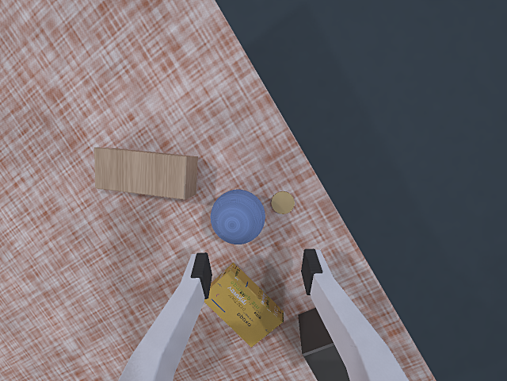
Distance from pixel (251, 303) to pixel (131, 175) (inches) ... 5
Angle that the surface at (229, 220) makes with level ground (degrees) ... 10
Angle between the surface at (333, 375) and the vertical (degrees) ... 90
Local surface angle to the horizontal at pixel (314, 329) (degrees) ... 90
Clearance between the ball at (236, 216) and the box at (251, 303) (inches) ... 1
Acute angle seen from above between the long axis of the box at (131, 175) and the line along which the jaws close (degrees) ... 8
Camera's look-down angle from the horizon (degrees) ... 78
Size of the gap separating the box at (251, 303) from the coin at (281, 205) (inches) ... 2
